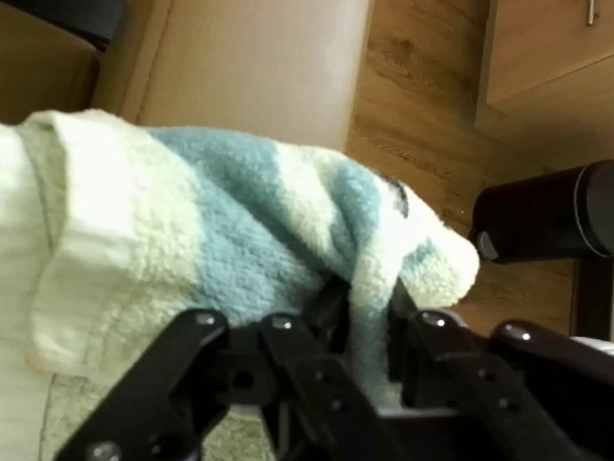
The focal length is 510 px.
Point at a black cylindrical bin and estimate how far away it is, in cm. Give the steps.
Position in the image: (567, 213)
Endpoints: (554, 173), (559, 258)
Size in pixels = sqrt((559 - 554)^2 + (258 - 173)^2) = 85 px
Actual size ≈ 18.9 cm
Depth = focal length * actual size / size in pixels = 510 * 18.9 / 85 = 113.4 cm
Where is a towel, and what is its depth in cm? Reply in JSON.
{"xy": [165, 235], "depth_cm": 14.0}
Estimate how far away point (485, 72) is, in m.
1.25
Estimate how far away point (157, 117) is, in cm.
19.1
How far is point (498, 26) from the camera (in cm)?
120.6
